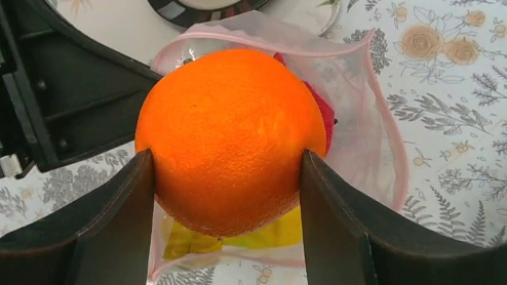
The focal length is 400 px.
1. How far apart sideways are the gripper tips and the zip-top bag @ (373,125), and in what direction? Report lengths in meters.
right: 0.146 m
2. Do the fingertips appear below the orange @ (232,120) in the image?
yes
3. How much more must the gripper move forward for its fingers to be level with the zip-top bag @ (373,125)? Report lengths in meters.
0.178 m
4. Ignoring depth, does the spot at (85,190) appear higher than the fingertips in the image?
no
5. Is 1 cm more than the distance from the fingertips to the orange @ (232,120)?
no
